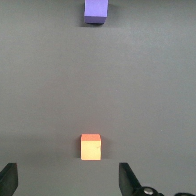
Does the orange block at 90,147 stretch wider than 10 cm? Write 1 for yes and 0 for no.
0
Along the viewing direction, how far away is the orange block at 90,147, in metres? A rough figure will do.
Maybe 0.53 m.
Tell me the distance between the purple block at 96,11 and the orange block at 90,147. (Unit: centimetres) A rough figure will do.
Roughly 39 cm in a straight line.
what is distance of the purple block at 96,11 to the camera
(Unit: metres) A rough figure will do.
It's 0.47 m away.
